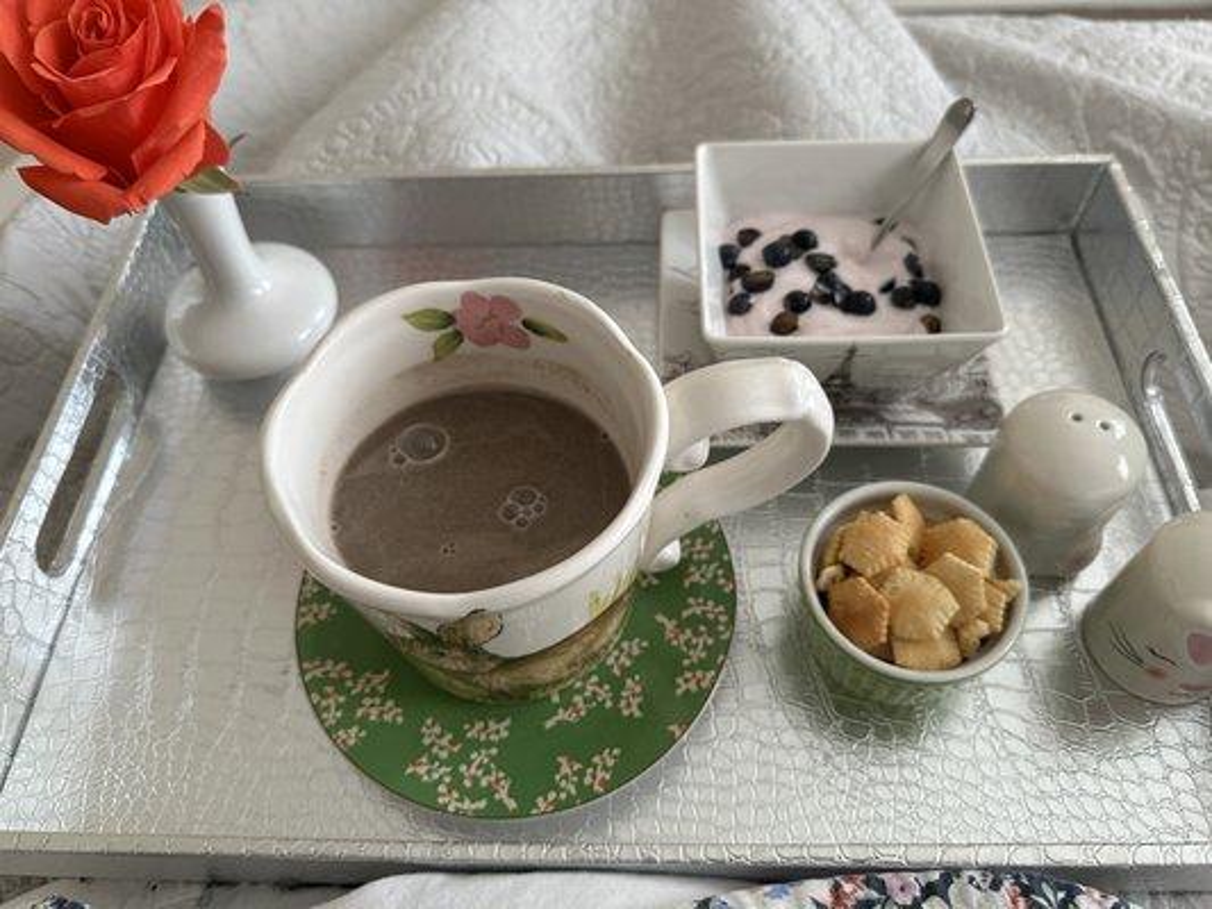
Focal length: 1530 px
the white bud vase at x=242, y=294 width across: 7.4 cm
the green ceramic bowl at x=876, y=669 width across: 6.7 cm
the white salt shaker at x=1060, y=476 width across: 5.5 cm
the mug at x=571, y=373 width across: 11.6 cm
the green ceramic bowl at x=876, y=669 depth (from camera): 44.2 cm
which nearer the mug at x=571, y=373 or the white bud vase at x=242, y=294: The mug
